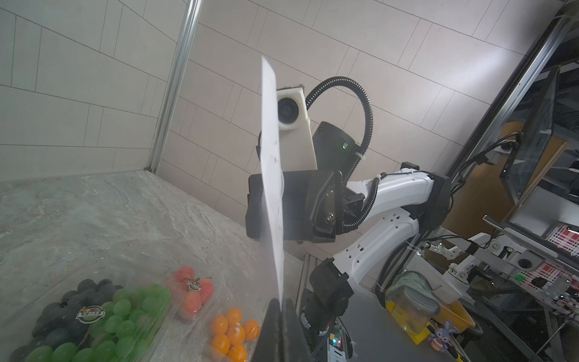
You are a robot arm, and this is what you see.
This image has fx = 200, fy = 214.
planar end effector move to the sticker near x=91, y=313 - Left by 22 cm, down by 14 cm
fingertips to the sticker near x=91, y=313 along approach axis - 8 cm
